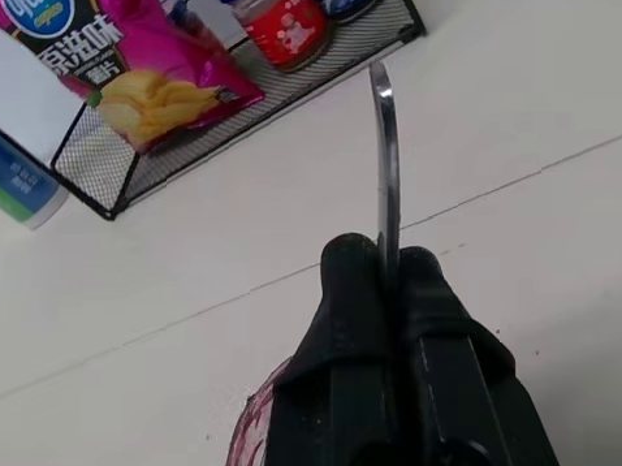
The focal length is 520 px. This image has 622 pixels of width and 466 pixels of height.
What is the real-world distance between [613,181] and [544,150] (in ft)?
0.115

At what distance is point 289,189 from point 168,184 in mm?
149

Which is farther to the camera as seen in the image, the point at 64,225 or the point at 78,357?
the point at 64,225

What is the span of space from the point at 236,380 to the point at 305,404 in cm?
18.0

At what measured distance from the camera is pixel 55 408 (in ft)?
1.007

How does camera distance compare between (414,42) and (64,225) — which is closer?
(414,42)

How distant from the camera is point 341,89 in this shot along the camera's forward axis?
13.86 inches

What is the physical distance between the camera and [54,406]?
308mm

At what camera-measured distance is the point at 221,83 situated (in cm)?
39.9

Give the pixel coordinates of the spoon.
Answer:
(384, 147)

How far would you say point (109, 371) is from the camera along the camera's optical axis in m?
0.299

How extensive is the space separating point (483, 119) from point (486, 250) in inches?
3.25

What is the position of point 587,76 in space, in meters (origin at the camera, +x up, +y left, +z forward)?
(0.072, -0.127, 0.229)

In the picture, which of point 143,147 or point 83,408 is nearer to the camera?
point 83,408

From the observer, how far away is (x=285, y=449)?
0.060 m

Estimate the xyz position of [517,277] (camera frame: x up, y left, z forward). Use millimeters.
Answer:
(-17, -76, 186)

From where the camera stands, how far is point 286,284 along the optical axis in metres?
0.257

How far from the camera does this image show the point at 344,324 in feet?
0.226
